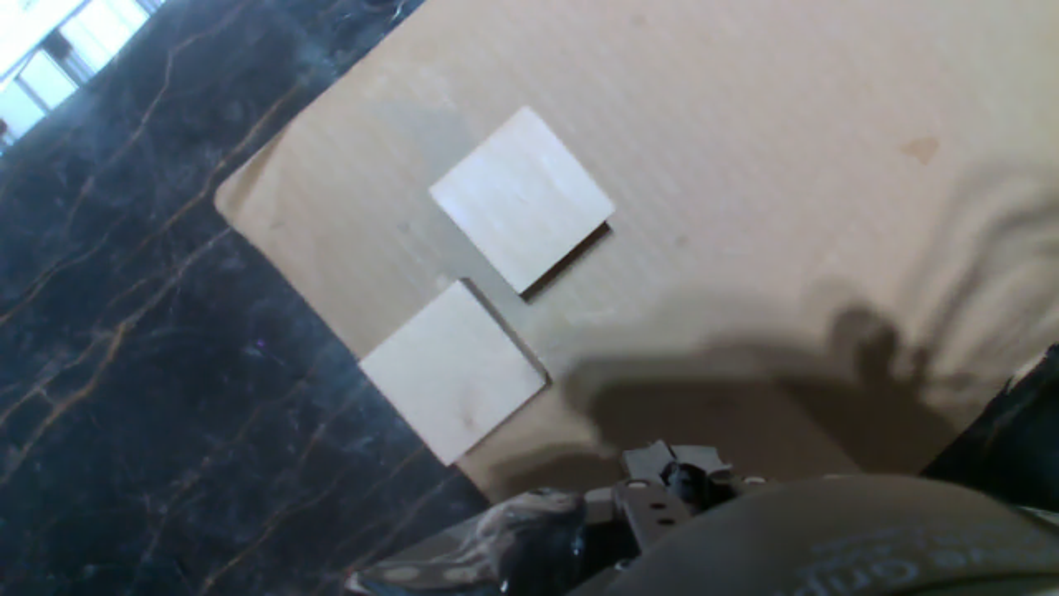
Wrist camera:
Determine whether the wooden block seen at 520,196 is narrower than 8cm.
yes

